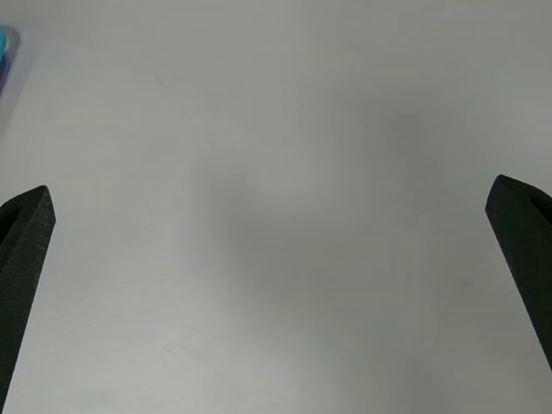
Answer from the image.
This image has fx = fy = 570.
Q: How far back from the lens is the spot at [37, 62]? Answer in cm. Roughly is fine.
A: That's 27 centimetres.
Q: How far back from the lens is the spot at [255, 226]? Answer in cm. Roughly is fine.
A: That's 26 centimetres.
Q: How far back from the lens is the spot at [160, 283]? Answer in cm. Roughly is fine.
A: That's 26 centimetres.
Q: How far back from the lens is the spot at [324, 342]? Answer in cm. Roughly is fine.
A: That's 25 centimetres.
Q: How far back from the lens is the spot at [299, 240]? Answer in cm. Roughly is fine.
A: That's 26 centimetres.
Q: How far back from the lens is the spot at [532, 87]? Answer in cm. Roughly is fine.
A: That's 27 centimetres.
